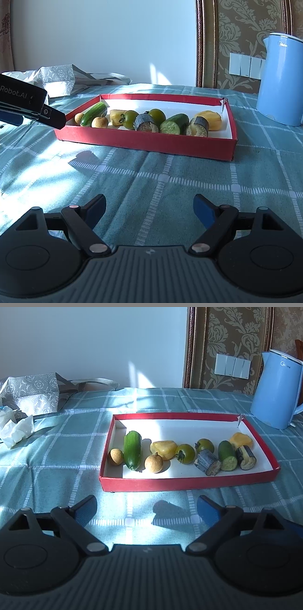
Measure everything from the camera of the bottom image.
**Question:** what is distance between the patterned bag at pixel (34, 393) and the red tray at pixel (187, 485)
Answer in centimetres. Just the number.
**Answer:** 47.6

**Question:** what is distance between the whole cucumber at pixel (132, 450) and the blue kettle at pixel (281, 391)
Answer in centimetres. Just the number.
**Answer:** 45.3

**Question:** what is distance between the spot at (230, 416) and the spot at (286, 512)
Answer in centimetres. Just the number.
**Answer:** 25.9

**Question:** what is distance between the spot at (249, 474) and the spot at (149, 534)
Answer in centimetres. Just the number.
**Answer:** 18.0

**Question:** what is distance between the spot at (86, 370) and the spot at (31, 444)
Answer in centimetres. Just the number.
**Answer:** 46.5

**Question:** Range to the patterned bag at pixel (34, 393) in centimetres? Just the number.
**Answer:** 39.5

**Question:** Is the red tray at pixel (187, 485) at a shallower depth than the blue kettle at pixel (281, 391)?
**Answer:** yes

